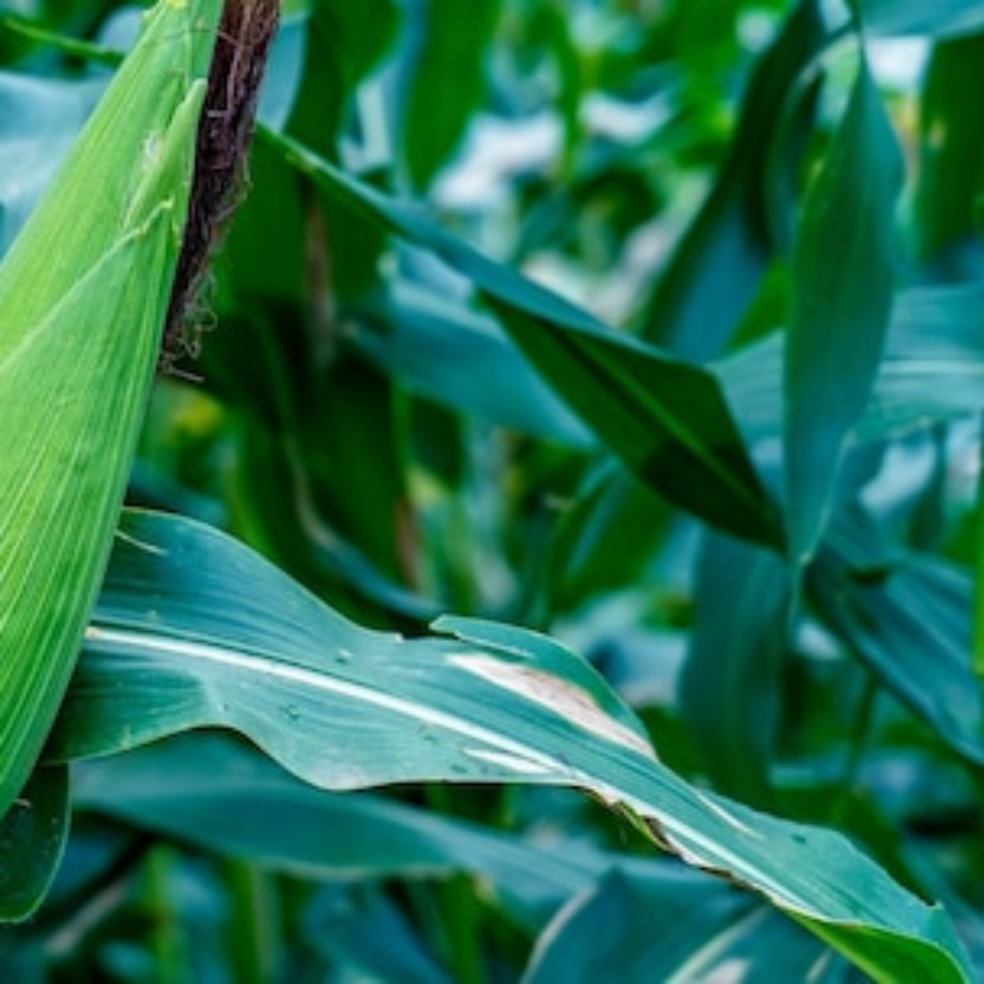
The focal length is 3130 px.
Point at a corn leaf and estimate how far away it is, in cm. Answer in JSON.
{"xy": [836, 310], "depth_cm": 97.4}
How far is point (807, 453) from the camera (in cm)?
96.9
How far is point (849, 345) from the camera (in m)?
0.969
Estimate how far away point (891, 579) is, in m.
1.093
